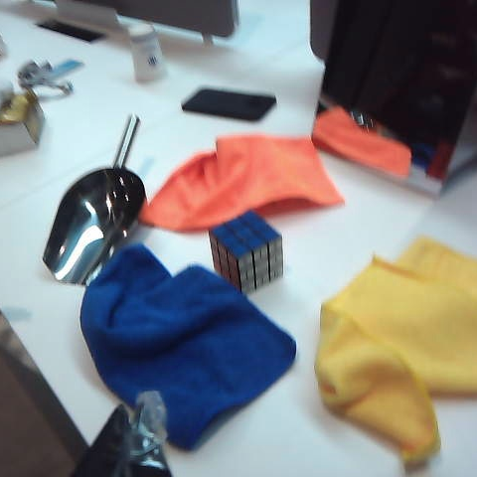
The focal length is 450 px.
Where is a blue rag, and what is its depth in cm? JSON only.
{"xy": [179, 344], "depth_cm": 43.8}
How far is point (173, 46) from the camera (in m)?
1.11
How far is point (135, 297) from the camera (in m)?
0.49
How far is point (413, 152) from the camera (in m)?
0.56
